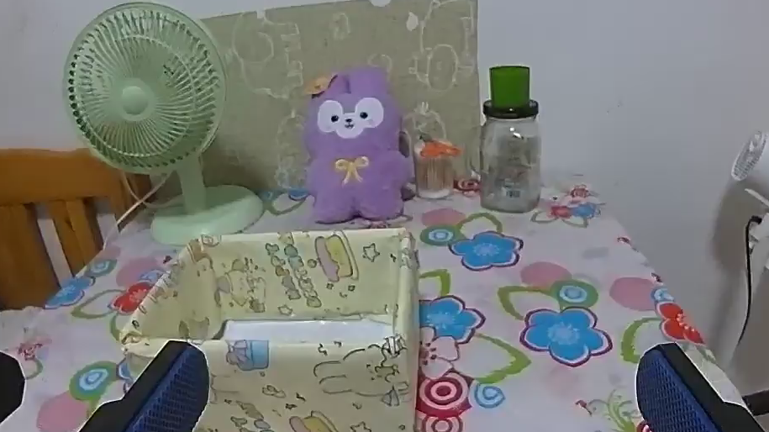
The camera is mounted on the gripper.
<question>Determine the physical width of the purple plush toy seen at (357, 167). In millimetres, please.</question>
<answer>Around 125 mm across.</answer>
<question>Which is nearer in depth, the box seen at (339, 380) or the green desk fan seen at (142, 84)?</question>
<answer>Closer: the box</answer>
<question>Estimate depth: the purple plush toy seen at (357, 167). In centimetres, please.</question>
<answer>The purple plush toy seen at (357, 167) sits about 66.6 cm away.</answer>
